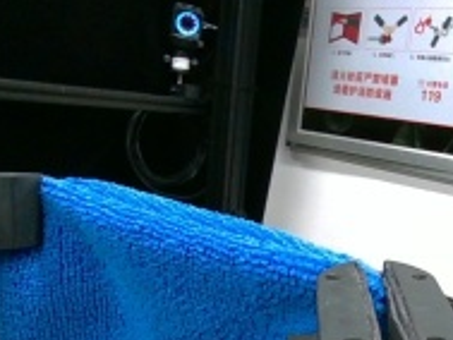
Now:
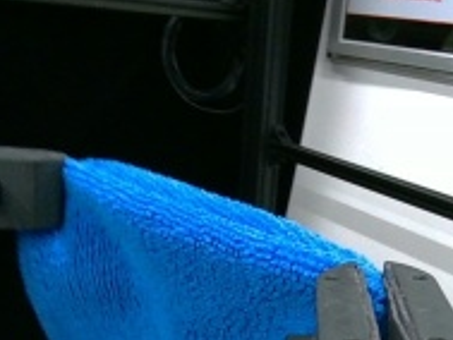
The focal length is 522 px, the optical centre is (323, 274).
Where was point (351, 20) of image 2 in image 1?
[308, 113]
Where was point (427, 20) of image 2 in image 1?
[379, 116]
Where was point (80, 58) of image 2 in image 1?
[44, 148]
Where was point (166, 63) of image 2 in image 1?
[130, 152]
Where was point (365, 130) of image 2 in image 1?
[323, 213]
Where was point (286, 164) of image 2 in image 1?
hidden
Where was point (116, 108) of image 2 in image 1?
hidden
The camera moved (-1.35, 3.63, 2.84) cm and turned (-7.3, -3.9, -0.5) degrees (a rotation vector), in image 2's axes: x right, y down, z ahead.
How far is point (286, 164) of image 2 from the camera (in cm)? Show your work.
In image 1: hidden, so can't triangulate
Depth by eye ≈ 139.9 cm
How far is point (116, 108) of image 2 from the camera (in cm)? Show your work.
In image 1: hidden, so can't triangulate
Depth by eye ≈ 126.1 cm
